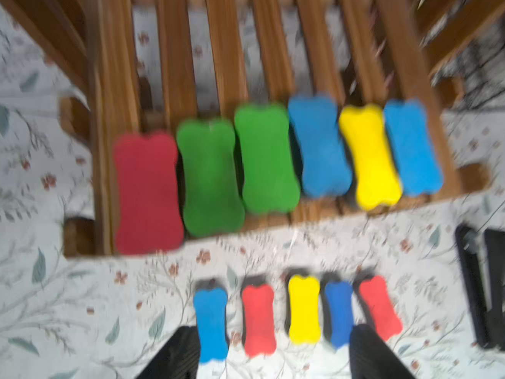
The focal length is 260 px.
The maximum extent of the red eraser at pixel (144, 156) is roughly 7 cm.
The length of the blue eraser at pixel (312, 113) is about 7 cm.
